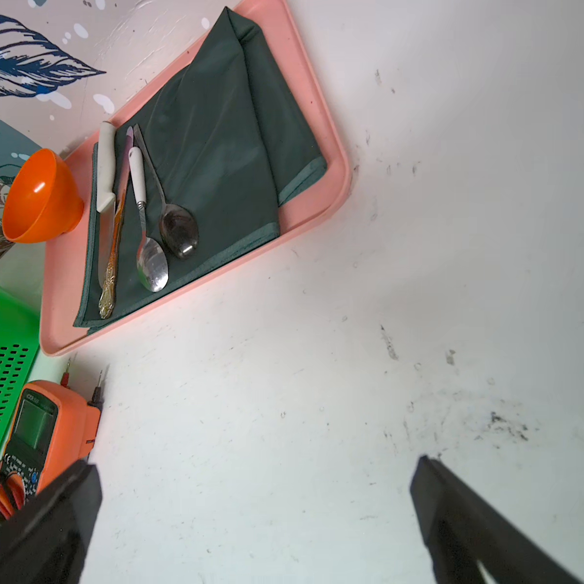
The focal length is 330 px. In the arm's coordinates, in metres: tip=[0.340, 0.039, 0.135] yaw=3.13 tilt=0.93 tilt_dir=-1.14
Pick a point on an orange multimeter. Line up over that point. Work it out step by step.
Orange multimeter: pixel (54, 427)
Going straight down, the gripper lands at: (359, 445)
Gap right in the picture ≈ -0.248 m
Gap up in the picture ≈ 0.005 m
Picture right, in the arm's axes = (cos(yaw), sin(yaw)) = (cos(3.13), sin(3.13)) = (-1.000, 0.012)
Picture up, in the arm's axes = (-sin(yaw), cos(yaw)) = (-0.012, -1.000)
Move = gap right * picture right + gap up * picture up = -0.248 * (-1.000, 0.012) + 0.005 * (-0.012, -1.000) = (0.248, -0.008) m
Goal = tip + move = (0.340, 0.039) + (0.248, -0.008) = (0.588, 0.031) m
Length of the move = sqrt(0.248^2 + (-0.008)^2) = 0.248 m
Lined up to begin with (within 0.02 m)? 0.248 >= 0.02, so no
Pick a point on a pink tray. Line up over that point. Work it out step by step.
Pink tray: pixel (311, 208)
Going straight down, the gripper lands at: (359, 445)
Gap right in the picture ≈ -0.019 m
Gap up in the picture ≈ 0.157 m
Picture right, in the arm's axes = (cos(yaw), sin(yaw)) = (cos(3.13), sin(3.13)) = (-1.000, 0.012)
Picture up, in the arm's axes = (-sin(yaw), cos(yaw)) = (-0.012, -1.000)
Move = gap right * picture right + gap up * picture up = -0.019 * (-1.000, 0.012) + 0.157 * (-0.012, -1.000) = (0.017, -0.157) m
Goal = tip + move = (0.340, 0.039) + (0.017, -0.157) = (0.357, -0.118) m
Length of the move = sqrt(0.017^2 + (-0.157)^2) = 0.158 m
Lined up to begin with (within 0.02 m)? 0.158 >= 0.02, so no
